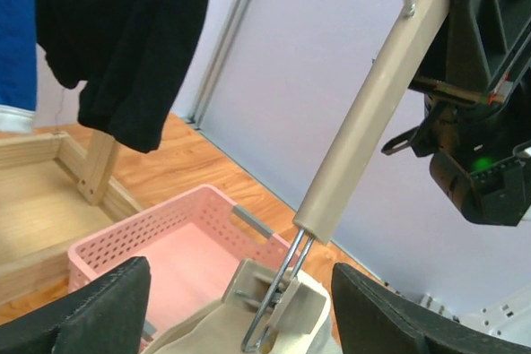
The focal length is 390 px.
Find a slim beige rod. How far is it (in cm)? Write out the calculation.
Pixel: (414, 29)
Edge pixels: (352, 104), (388, 122)
Size in the image = √((388 − 352)² + (122 − 104)²) = 40 px
Actual size ≈ 1.5 cm
Distance from the camera = focal length × actual size / size in the image = 390 × 1.5 / 40 = 14.6 cm
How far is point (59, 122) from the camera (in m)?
0.751
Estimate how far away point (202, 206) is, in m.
0.677
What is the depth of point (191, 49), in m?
0.296
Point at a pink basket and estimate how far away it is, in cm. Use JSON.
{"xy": [182, 233], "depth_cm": 66.4}
